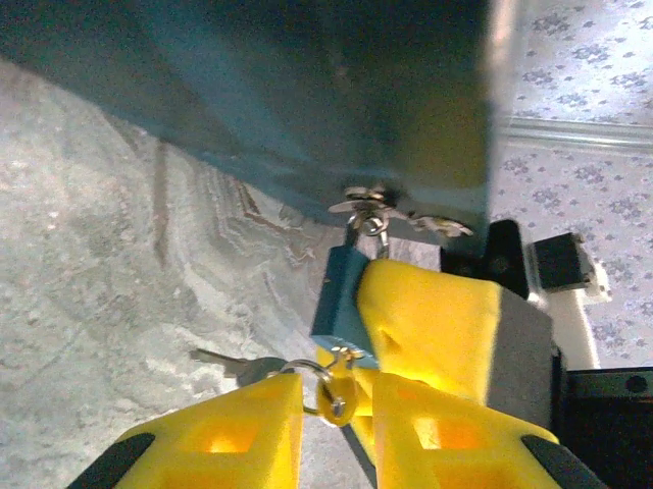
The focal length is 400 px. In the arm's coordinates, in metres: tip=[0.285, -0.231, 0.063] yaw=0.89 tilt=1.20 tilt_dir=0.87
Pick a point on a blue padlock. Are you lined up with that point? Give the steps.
Blue padlock: at (339, 328)
Spot straight below the gripper: (166, 342)
Gap right in the image ≈ 0.010 m
Gap up in the image ≈ 0.011 m
Image right, in the arm's axes = (cos(yaw), sin(yaw)) = (cos(0.89), sin(0.89)) = (0.629, 0.777)
Image up, in the arm's axes = (-sin(yaw), cos(yaw)) = (-0.777, 0.629)
Move = gap right × image right + gap up × image up = 0.010 × (0.629, 0.777) + 0.011 × (-0.777, 0.629) = (-0.002, 0.015) m
New position = tip + move = (0.285, -0.231) + (-0.002, 0.015) = (0.283, -0.216) m
Distance to move = √((-0.002)² + 0.015²) = 0.015 m
Lined up (within 0.02 m)? 0.015 < 0.02, so yes
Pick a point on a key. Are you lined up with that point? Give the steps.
Key: at (232, 366)
Spot straight below the gripper: (166, 342)
Gap right in the image ≈ 0.023 m
Gap up in the image ≈ -0.028 m
Image right, in the arm's axes = (cos(yaw), sin(yaw)) = (cos(0.89), sin(0.89)) = (0.629, 0.777)
Image up, in the arm's axes = (-sin(yaw), cos(yaw)) = (-0.777, 0.629)
Move = gap right × image right + gap up × image up = 0.023 × (0.629, 0.777) + (-0.028) × (-0.777, 0.629) = (0.036, 0.000) m
New position = tip + move = (0.285, -0.231) + (0.036, 0.000) = (0.321, -0.231) m
Distance to move = √(0.036² + 0.000²) = 0.036 m
Lined up (within 0.02 m)? 0.036 ≥ 0.02, so no
